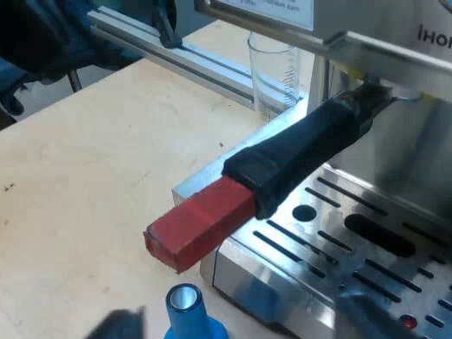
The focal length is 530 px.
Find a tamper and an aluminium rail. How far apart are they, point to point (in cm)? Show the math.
Tamper: at (194, 335), depth ~ 36.4 cm
Aluminium rail: at (178, 57), depth ~ 67.8 cm
Difference in the image plane ~ 28.7 cm
Depth difference = 67.8 - 36.4 = 31.4 cm
Straight-line distance = sqrt(difference in the image plane**2 + depth difference**2) = sqrt(28.7**2 + 31.4**2) = 42.5 cm
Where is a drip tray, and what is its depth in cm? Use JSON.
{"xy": [378, 253], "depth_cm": 38.1}
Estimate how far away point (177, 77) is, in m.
0.689
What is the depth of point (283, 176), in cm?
24.0
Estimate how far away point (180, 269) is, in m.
0.222
